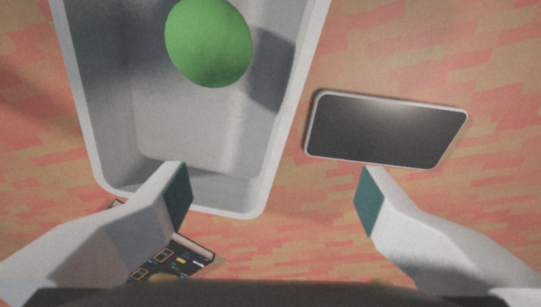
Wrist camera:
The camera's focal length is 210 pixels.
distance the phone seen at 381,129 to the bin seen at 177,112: 0.195 m.
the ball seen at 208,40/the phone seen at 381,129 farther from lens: The phone.
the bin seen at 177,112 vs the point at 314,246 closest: The bin seen at 177,112.
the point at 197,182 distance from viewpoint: 0.222 m.
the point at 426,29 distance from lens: 0.164 m.
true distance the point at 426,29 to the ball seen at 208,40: 0.164 m.
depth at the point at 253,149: 0.225 m.
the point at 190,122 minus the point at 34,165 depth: -0.041 m.
